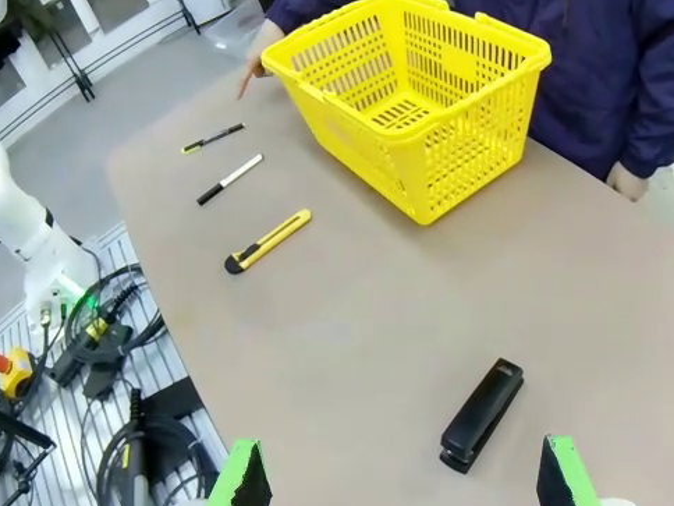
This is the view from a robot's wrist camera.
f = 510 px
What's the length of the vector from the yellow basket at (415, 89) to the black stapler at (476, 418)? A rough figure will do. About 594 mm
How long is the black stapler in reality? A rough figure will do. About 120 mm
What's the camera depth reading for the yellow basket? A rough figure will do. About 827 mm
